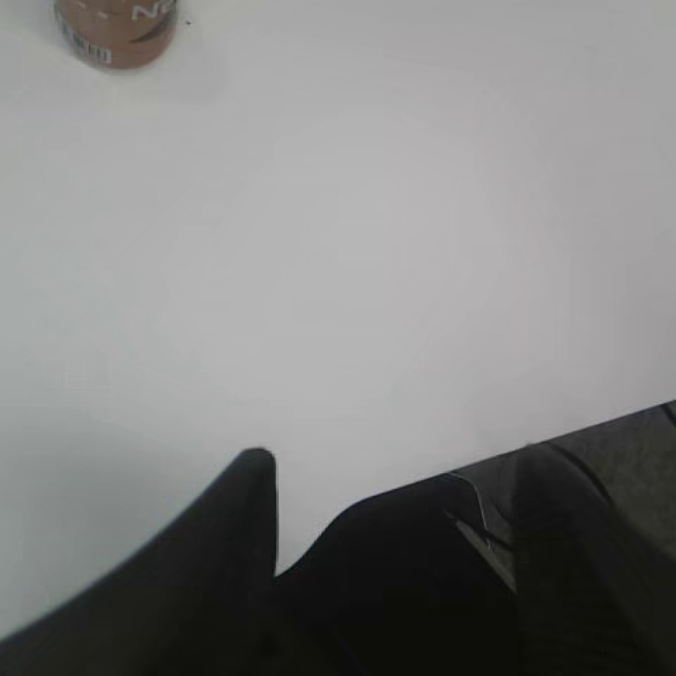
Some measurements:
The up/down move of the end effector in its own frame that lines it up with the coffee @ (x=116, y=34) is eight centimetres up.
Along where the gripper points, the separation between its tips and the coffee @ (x=116, y=34) is twenty-three centimetres.
The lateral correction needed for the coffee @ (x=116, y=34) is to the left.
